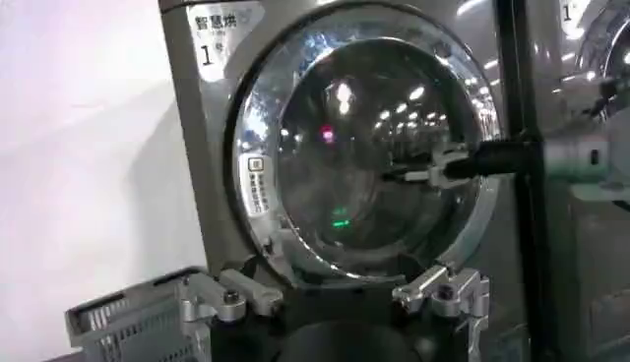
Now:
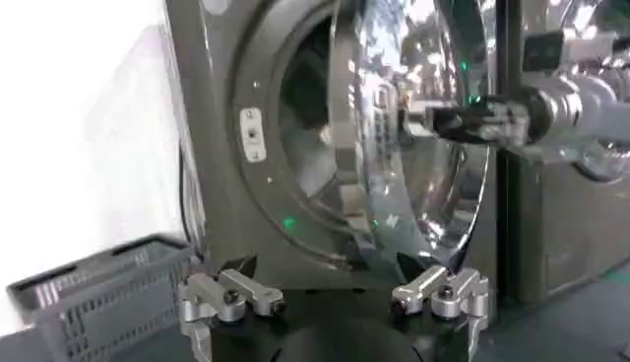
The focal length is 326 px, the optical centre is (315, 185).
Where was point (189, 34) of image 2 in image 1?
[190, 98]
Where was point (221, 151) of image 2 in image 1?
[219, 197]
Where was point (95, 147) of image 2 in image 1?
[142, 188]
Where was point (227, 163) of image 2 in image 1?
[224, 207]
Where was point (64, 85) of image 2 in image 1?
[118, 136]
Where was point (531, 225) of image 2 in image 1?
[565, 264]
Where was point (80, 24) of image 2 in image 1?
[132, 85]
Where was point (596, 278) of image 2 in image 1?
out of view
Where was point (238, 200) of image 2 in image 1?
[235, 240]
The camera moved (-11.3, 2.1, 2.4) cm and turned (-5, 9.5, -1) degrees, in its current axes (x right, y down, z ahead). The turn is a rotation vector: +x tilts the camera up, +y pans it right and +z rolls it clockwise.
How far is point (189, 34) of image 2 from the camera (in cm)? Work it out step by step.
Same point in image 1: (190, 98)
Lens distortion: small
With the camera's turn undone = (190, 98) rotated by (5, -9.5, 1) degrees = (120, 55)
Shift in x = 120 - 189 = -69 px
Pixels from centre = 120 - 315 = -195 px
Depth = (focal length · move right - pixels from centre · move ahead) / shift = (326 · (-11.3) - (-195) · 2.4) / (-69) = (-3683.8 - (-468)) / (-69) = -3215.8 / (-69) = 46.6 cm
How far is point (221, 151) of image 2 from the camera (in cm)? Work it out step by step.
Same point in image 1: (219, 197)
Lens distortion: small
With the camera's turn undone = (219, 197) rotated by (5, -9.5, 1) degrees = (157, 166)
Shift in x = 157 - 221 = -64 px
Pixels from centre = 157 - 315 = -158 px
Depth = (focal length · move right - pixels from centre · move ahead) / shift = (326 · (-11.3) - (-158) · 2.4) / (-64) = (-3683.8 - (-379.2)) / (-64) = -3304.6 / (-64) = 51.6 cm
